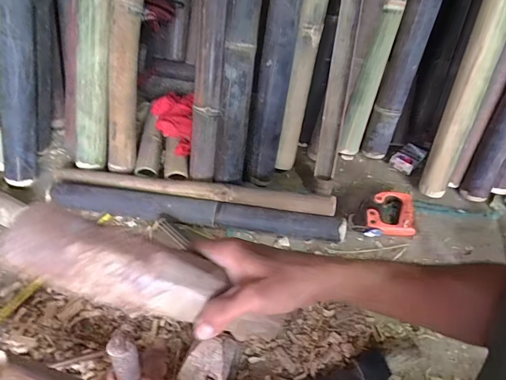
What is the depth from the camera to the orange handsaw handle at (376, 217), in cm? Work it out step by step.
Opposite edges: (365, 213), (414, 213)
Real size parallel to the image plane ≈ 11.2 cm
Size in pixels = 414 - 365 = 49 px
Focal length ≈ 360 px
Depth = focal length × real size / size in pixels = 360 × 11.2 / 49 = 82.3 cm
